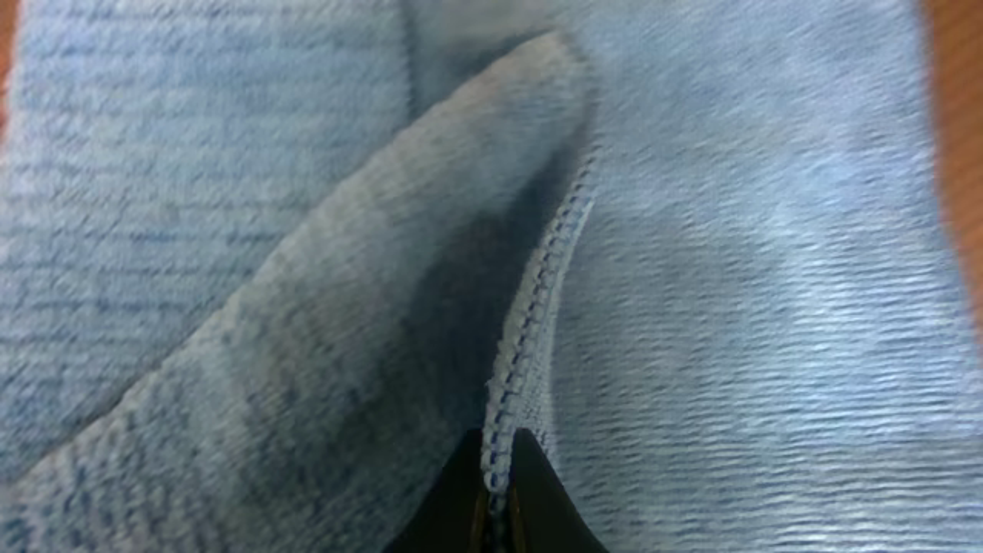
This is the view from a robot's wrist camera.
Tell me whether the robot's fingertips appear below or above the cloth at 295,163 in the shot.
below

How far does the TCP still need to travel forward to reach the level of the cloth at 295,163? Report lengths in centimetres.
~5.1 centimetres

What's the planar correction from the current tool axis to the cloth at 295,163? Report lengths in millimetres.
left 48 millimetres and up 43 millimetres

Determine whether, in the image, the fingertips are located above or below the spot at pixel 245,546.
above

